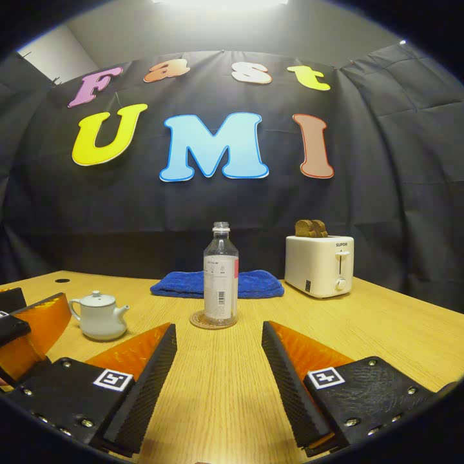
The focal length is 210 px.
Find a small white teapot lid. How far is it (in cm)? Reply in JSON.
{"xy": [97, 300], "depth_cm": 26.7}
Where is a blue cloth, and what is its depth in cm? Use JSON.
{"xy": [180, 284], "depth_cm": 53.8}
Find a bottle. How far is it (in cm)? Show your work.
Location: (220, 255)
Opposite edges: (203, 273), (238, 273)
Apparent size = 238 - 203 = 35 px
Real size ~ 5.8 cm
Distance = focal length * real size / apparent size = 210 * 5.8 / 35 = 34.8 cm
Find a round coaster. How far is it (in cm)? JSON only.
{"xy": [198, 318], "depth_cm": 36.9}
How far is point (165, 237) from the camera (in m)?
0.64
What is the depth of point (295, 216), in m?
0.62
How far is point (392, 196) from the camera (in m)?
0.58
